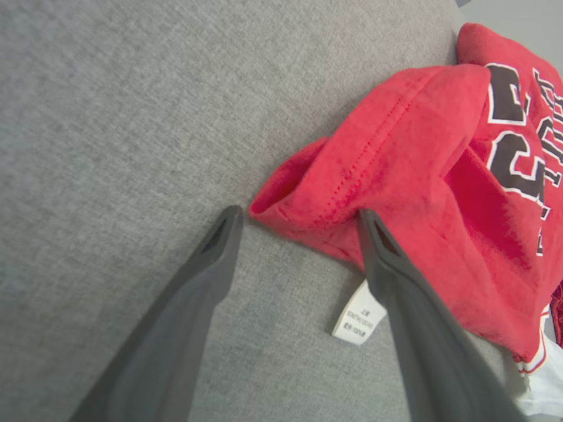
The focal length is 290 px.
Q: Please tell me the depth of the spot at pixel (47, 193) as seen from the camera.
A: Approx. 7.4cm.
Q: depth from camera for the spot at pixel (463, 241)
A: Approx. 14.9cm.
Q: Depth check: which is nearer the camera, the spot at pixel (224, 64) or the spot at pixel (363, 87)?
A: The spot at pixel (224, 64).
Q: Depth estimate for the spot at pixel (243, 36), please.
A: Approx. 10.4cm.
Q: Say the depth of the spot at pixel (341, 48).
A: Approx. 13.5cm.
